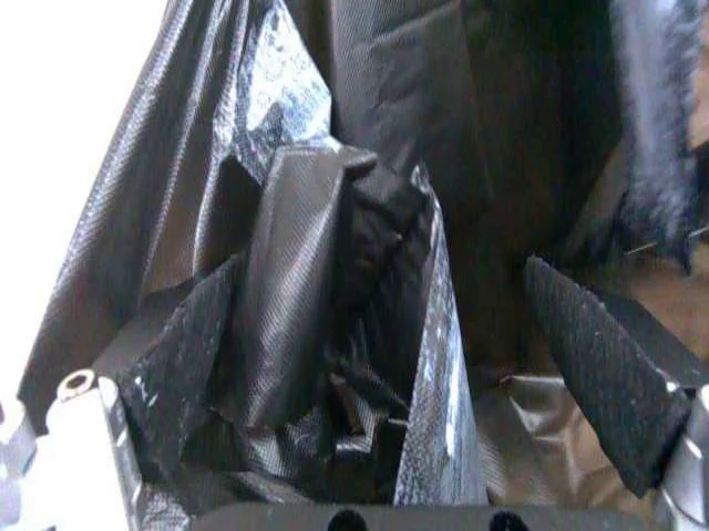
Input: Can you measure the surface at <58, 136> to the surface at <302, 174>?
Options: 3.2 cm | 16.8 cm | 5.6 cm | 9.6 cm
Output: 16.8 cm
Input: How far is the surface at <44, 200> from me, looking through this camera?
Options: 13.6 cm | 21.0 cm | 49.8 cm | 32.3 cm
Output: 21.0 cm
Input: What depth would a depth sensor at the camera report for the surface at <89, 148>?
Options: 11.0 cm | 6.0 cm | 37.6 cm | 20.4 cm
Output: 20.4 cm
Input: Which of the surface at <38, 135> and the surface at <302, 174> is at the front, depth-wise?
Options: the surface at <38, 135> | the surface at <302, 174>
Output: the surface at <302, 174>
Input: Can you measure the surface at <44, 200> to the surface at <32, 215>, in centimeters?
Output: 1.1 cm
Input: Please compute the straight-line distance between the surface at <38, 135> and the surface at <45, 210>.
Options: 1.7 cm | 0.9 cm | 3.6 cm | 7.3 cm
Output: 3.6 cm
